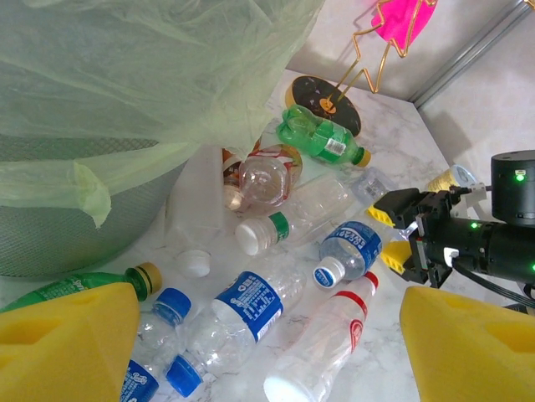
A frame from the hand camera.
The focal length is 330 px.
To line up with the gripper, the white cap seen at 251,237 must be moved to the right in this image.
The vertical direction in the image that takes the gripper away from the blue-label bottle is up.
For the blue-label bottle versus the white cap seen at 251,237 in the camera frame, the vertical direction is down.
